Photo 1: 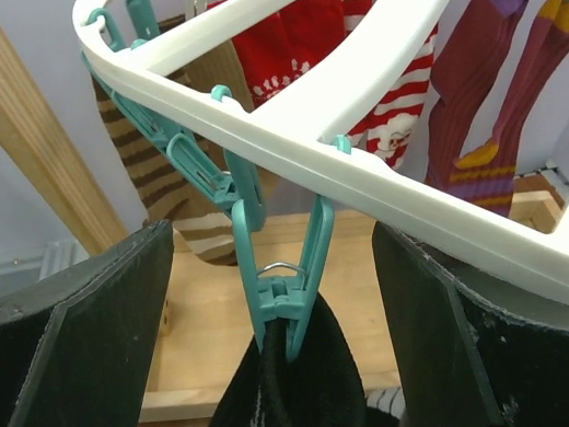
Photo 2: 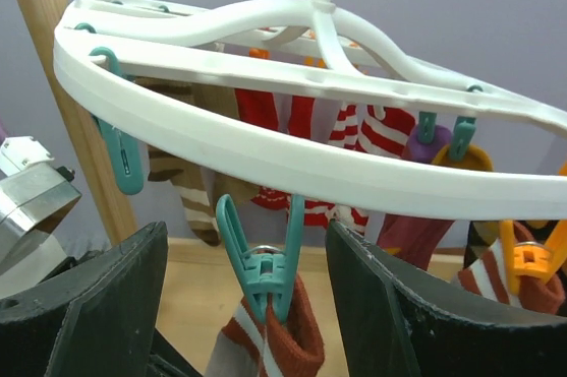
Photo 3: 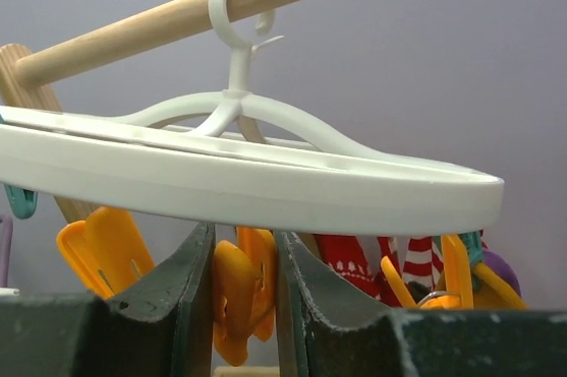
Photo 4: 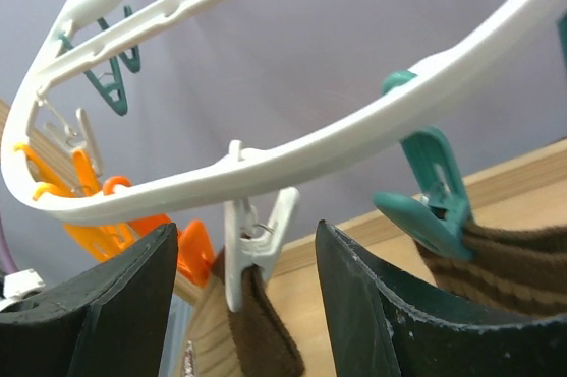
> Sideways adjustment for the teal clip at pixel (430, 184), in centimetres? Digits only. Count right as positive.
5.8
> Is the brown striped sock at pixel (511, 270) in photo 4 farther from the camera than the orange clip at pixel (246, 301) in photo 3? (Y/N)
Y
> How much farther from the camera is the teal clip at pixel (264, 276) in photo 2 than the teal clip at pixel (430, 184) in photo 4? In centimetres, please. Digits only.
3.0
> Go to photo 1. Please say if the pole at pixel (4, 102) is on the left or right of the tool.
left
